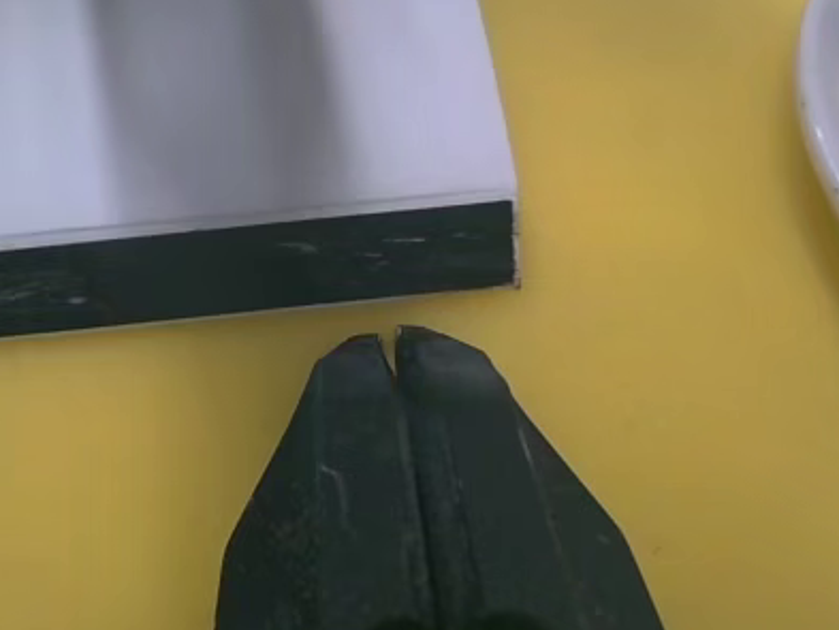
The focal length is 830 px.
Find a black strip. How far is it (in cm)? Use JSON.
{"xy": [225, 272], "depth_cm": 10.1}
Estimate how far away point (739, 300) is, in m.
0.101
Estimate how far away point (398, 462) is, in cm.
7.1
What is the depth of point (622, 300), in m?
0.101
